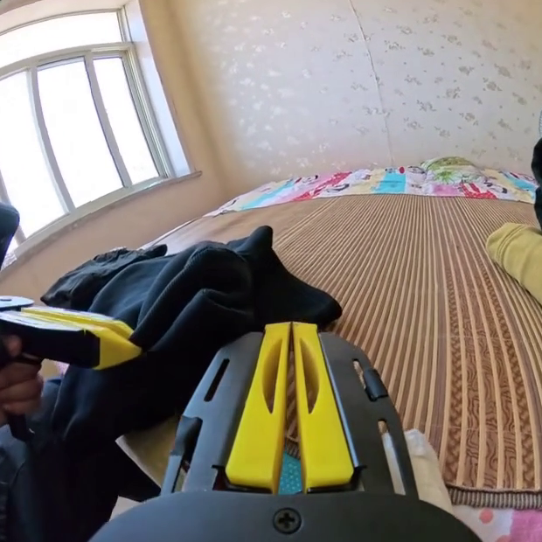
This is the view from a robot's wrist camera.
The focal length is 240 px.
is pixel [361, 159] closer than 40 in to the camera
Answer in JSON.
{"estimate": false}

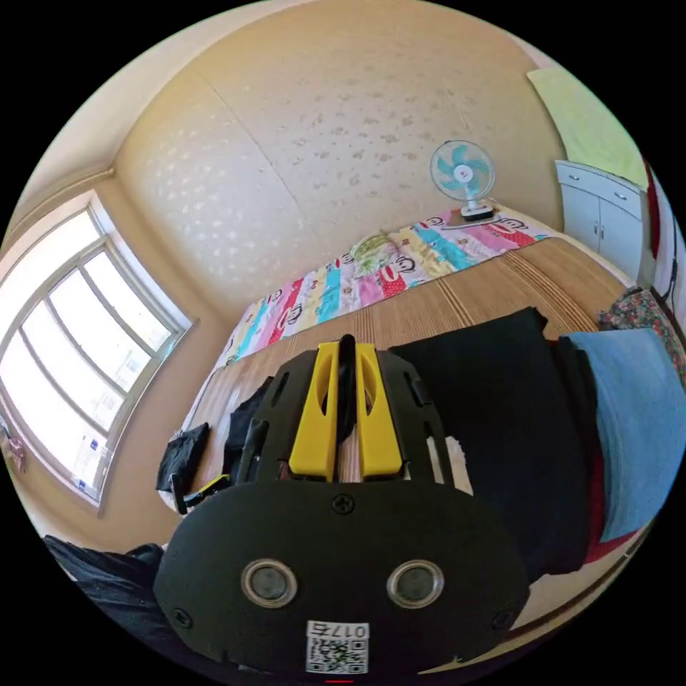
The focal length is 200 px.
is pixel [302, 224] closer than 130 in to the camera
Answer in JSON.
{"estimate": true}

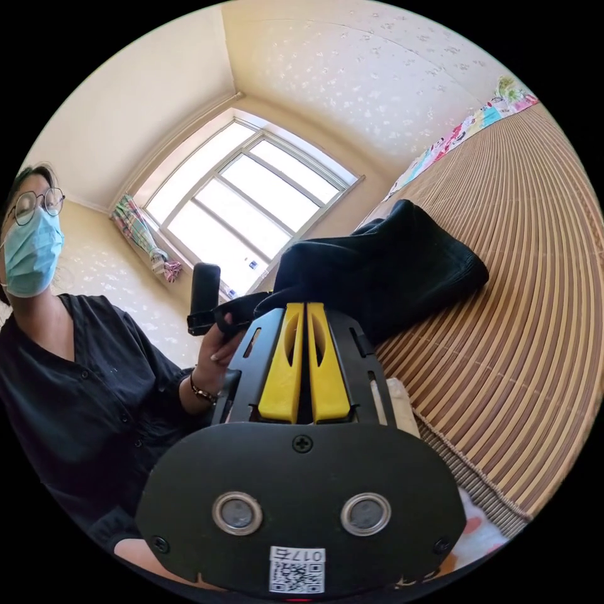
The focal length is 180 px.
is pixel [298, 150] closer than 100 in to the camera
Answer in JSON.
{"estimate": true}

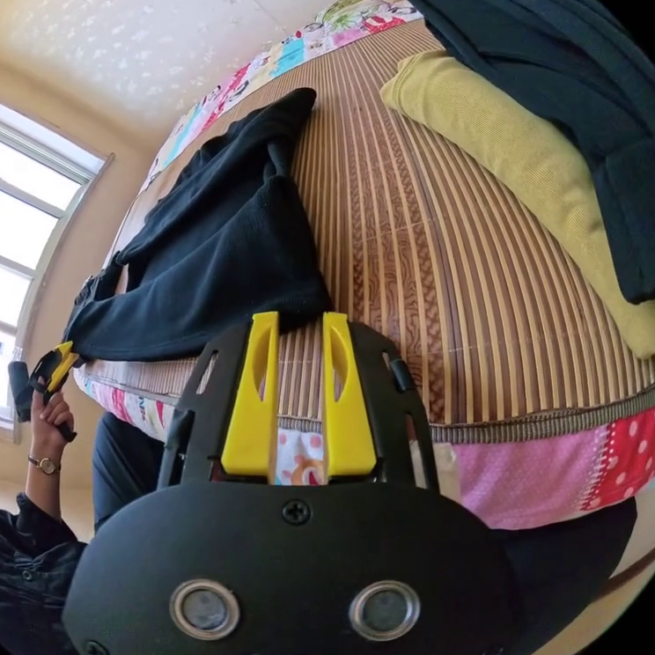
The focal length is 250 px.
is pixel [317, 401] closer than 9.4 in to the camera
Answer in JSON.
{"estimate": true}

